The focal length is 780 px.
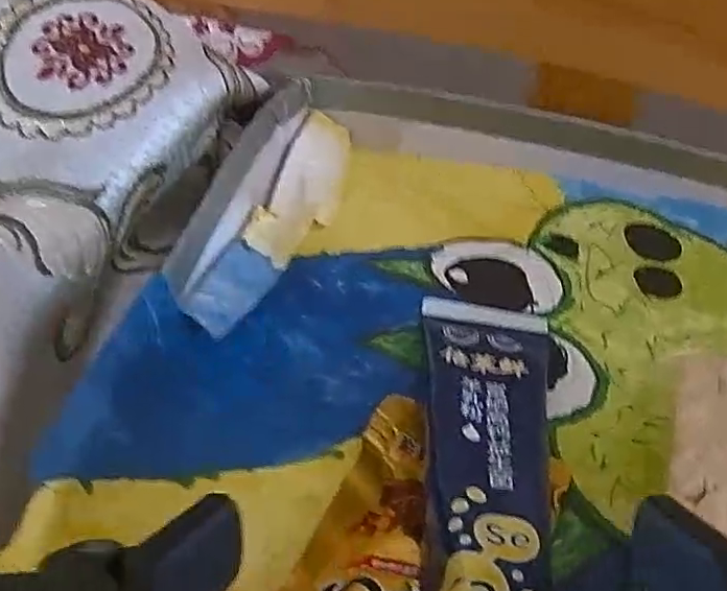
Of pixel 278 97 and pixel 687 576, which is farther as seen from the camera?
pixel 278 97

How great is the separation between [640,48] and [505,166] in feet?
0.260

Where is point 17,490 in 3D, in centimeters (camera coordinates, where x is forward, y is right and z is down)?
(20.2, -10.1, 5.5)

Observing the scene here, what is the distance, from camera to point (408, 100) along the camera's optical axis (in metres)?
0.332

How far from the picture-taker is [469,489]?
19.2cm

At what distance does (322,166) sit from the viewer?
1.061 feet

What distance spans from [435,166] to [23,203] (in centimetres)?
17.6

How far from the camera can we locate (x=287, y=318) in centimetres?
26.7

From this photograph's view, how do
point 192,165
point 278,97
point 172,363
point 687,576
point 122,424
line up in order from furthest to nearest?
1. point 278,97
2. point 192,165
3. point 172,363
4. point 122,424
5. point 687,576

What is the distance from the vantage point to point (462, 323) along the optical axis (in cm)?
27.1

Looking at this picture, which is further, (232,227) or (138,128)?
(232,227)

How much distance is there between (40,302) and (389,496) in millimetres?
118

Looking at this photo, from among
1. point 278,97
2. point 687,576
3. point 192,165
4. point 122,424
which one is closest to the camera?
point 687,576

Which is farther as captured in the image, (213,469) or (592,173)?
(592,173)

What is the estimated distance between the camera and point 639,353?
0.884 ft

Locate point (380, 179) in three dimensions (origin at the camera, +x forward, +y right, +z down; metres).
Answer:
(0.327, 0.007, -0.049)

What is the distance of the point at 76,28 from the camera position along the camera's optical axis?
0.846 feet

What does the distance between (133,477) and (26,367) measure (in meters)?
0.049

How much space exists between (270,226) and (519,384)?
0.112 m

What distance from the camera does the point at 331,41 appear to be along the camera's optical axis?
32.6 centimetres

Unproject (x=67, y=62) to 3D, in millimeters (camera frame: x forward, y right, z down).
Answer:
(247, -104, -81)

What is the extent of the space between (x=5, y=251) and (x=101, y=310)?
3.8 cm

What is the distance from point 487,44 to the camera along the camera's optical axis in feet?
1.037
